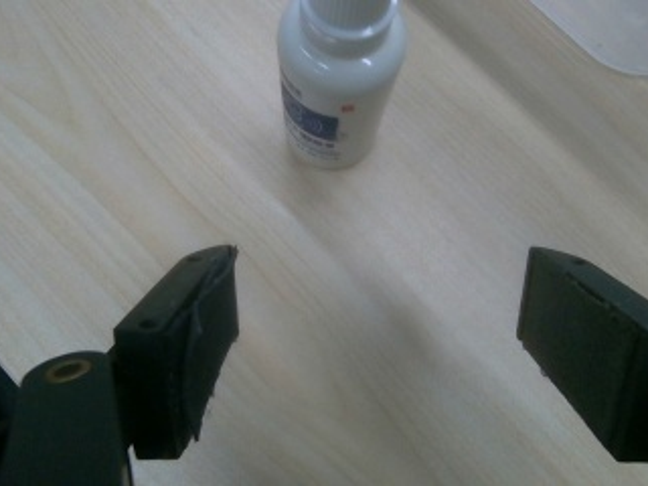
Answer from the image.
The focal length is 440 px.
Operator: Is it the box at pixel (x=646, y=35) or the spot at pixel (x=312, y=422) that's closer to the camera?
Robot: the spot at pixel (x=312, y=422)
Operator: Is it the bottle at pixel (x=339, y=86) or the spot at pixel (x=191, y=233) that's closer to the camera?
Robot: the bottle at pixel (x=339, y=86)
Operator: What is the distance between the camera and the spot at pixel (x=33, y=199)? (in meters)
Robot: 0.139 m
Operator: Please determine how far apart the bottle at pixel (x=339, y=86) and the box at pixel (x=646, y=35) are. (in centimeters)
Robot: 14.5 cm
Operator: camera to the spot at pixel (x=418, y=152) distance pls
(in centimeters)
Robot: 15.0 cm
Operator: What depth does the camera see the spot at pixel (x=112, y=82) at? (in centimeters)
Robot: 14.8 cm
